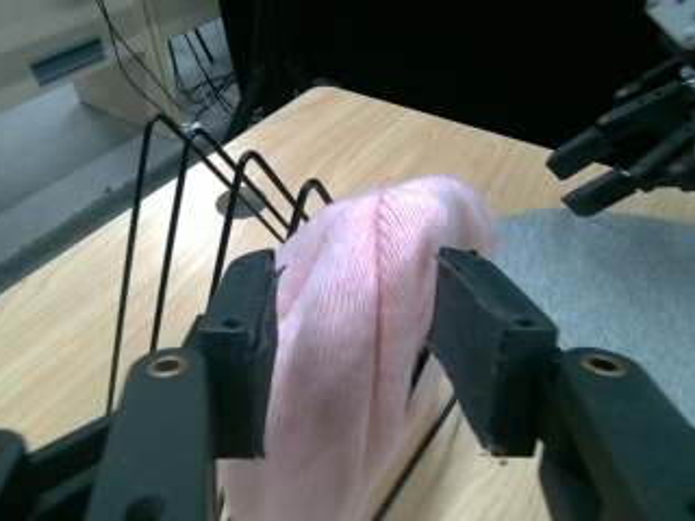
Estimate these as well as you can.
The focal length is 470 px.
the spot at pixel (461, 59) behind the spot at pixel (602, 120) (depth):
0.915 metres
the rack at (207, 207) or the spot at pixel (59, 57) farther away:
The spot at pixel (59, 57)
3D dist the rack at (207, 207) to the spot at pixel (64, 220):
1.093 metres
measured depth of the spot at pixel (652, 205):
0.446 metres
the spot at pixel (183, 374) depth from viewpoint:
0.065 metres
the spot at pixel (670, 200) depth (from camera):
0.449 metres
the spot at pixel (64, 220) z distance from camera:
1.289 metres
